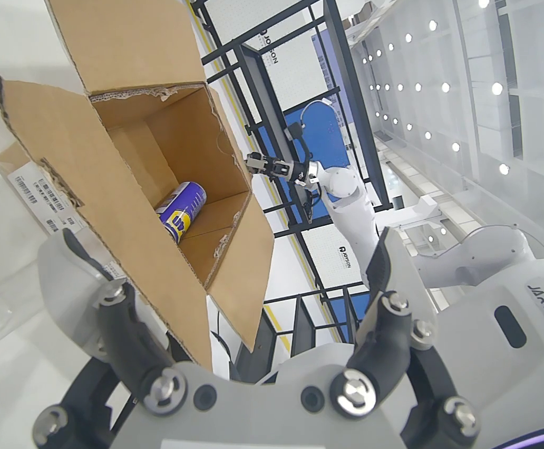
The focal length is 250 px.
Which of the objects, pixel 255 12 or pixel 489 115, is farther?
pixel 489 115

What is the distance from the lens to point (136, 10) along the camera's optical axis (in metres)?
0.270

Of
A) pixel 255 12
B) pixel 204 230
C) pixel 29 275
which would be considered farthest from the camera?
pixel 255 12

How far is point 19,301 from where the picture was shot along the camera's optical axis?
0.784ft

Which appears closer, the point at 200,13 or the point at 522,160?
the point at 200,13

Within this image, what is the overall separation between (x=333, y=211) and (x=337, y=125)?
266.1 cm

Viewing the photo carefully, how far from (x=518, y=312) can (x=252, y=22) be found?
323.4 centimetres

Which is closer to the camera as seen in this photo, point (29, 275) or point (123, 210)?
point (123, 210)

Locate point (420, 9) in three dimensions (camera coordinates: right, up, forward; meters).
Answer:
(2.620, 3.753, 4.198)

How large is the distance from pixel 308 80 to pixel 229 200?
110.39 inches

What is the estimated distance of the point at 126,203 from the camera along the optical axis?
18.6cm

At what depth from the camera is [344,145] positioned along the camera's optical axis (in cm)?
309.9

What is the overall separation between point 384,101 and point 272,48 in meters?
5.651

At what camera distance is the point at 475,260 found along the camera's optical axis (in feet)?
1.808

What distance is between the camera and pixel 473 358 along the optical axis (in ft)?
1.177

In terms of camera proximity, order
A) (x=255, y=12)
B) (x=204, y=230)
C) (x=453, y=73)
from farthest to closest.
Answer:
(x=453, y=73), (x=255, y=12), (x=204, y=230)

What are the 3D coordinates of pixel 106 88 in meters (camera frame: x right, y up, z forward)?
(-0.154, 0.126, 0.219)

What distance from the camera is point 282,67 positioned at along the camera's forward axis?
108.80 inches

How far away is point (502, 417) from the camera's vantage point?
0.989 feet

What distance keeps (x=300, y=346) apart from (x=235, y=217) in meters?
1.381

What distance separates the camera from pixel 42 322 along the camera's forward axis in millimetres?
253

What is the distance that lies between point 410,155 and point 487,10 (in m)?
2.901

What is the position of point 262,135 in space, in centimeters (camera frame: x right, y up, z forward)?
(-11.6, 111.4, 313.8)
